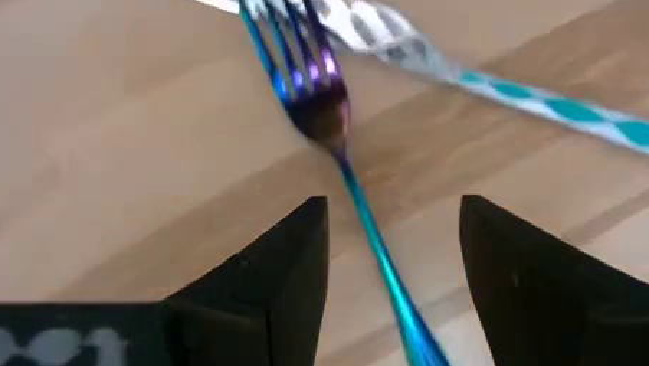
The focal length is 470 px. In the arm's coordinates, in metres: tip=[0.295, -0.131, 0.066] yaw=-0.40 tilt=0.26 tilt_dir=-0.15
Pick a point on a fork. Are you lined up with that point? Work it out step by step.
Fork: at (311, 90)
Going straight down, the gripper lands at: (338, 134)
Error right in the picture ≈ -0.009 m
Error up in the picture ≈ 0.017 m
Picture right, in the arm's axes = (cos(yaw), sin(yaw)) = (cos(-0.40), sin(-0.40)) = (0.921, -0.389)
Picture up, in the arm's axes = (-sin(yaw), cos(yaw)) = (0.389, 0.921)
Move = error right × picture right + error up × picture up = -0.009 × (0.921, -0.389) + 0.017 × (0.389, 0.921) = (-0.002, 0.019) m
New position = tip + move = (0.295, -0.131) + (-0.002, 0.019) = (0.293, -0.112) m
Distance to move = √((-0.002)² + 0.019²) = 0.019 m
Lined up (within 0.02 m)? 0.019 < 0.02, so yes
